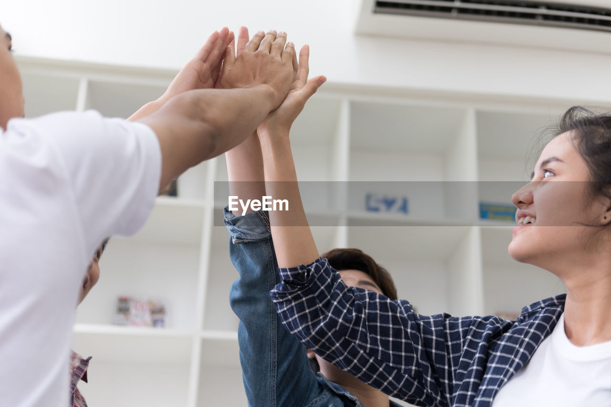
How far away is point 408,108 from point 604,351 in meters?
1.66

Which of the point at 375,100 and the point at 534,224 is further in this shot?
the point at 375,100

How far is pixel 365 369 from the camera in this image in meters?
1.11

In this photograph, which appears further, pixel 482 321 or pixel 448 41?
pixel 448 41

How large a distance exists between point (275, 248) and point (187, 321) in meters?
1.46

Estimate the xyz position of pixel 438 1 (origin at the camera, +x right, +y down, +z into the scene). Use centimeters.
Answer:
(53, -80, 244)

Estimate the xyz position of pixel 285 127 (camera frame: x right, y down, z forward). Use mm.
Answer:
(-36, -140, 1127)

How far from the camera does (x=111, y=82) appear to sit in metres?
2.40

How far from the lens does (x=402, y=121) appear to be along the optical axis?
2594 millimetres

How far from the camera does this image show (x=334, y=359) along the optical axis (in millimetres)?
1124

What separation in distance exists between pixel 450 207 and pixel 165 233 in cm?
121

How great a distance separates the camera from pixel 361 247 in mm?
2541

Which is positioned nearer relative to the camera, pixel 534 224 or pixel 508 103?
pixel 534 224

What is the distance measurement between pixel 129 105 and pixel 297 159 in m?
0.76

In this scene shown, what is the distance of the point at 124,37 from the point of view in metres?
2.48

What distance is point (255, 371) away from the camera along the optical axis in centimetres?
117

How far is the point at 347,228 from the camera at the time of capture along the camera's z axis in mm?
2363

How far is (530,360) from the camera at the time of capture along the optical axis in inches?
40.9

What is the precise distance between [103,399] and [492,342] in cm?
176

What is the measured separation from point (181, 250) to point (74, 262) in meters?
2.09

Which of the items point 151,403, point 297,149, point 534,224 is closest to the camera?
point 534,224

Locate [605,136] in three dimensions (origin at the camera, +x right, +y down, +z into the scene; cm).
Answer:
(57, -13, 116)

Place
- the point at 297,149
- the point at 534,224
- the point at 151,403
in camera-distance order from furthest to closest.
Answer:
the point at 297,149, the point at 151,403, the point at 534,224
